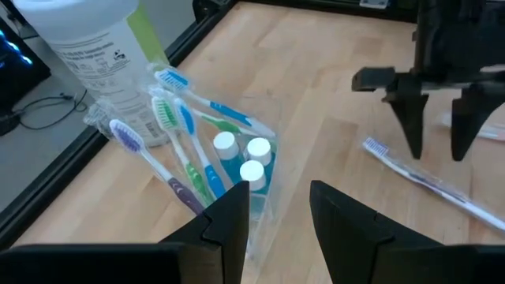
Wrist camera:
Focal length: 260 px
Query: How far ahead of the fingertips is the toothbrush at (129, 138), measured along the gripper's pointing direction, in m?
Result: 0.091 metres.
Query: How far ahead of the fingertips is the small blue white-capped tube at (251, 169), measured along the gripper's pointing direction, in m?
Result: 0.116 metres.
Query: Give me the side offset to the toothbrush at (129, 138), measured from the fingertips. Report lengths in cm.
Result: I'd say 10.8 centimetres left.
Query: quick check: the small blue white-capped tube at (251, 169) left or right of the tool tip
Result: Left, as far as I can tell.
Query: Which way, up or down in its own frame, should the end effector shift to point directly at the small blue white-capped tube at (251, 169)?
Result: You'd move down.
